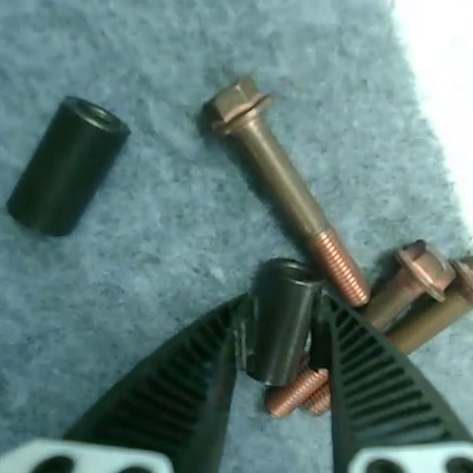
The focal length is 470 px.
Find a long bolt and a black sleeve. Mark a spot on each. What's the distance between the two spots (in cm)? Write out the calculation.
Long bolt: pixel (281, 189), depth ≈ 13.1 cm
Black sleeve: pixel (281, 336), depth ≈ 13.5 cm
Offset in the image plane ≈ 4.2 cm
Depth offset = 13.5 - 13.1 = 0.4 cm
Distance = sqrt(offset in the image plane^2 + depth offset^2) = sqrt(4.2^2 + 0.4^2) = 4.2 cm
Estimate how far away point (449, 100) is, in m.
0.14
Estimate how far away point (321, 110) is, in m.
0.14
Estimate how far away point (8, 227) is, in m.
0.14
